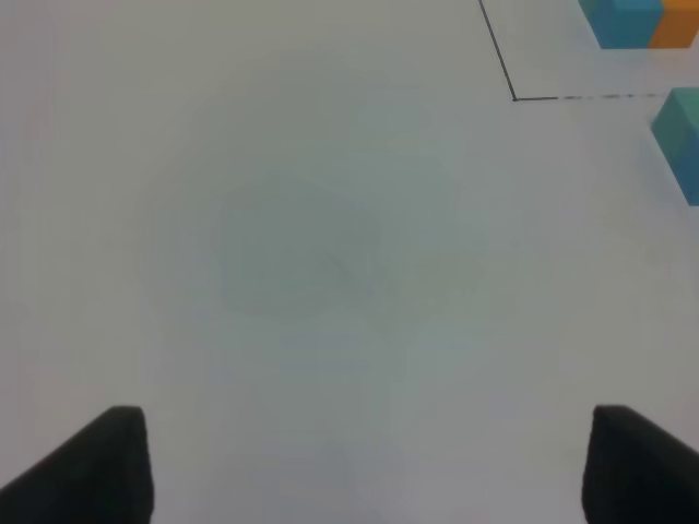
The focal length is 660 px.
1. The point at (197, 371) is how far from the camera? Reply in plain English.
Seen from the camera, the point at (197, 371) lies at a depth of 14.6in.
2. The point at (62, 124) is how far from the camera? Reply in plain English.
Seen from the camera, the point at (62, 124) lies at a depth of 19.0in.
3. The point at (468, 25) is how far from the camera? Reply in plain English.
Seen from the camera, the point at (468, 25) lies at a depth of 22.0in.
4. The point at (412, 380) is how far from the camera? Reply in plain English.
Seen from the camera, the point at (412, 380) lies at a depth of 14.6in.
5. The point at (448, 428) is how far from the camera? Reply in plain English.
Seen from the camera, the point at (448, 428) lies at a depth of 14.0in.
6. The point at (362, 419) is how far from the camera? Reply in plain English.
Seen from the camera, the point at (362, 419) lies at a depth of 14.0in.
